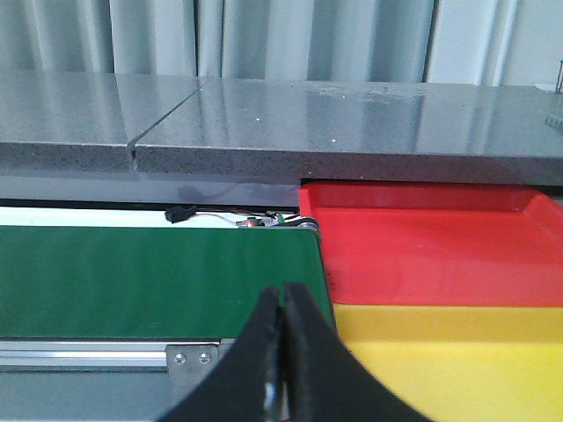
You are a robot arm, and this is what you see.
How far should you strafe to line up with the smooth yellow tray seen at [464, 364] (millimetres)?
145 millimetres right
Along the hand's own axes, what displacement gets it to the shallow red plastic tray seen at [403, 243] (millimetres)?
144 millimetres right, 161 millimetres down, 374 millimetres forward
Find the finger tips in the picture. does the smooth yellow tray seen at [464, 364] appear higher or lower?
Lower
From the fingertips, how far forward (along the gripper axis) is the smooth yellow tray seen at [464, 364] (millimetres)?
188 millimetres
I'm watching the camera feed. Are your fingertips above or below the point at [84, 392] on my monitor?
Above
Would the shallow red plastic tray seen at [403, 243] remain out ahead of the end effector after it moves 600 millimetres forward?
No
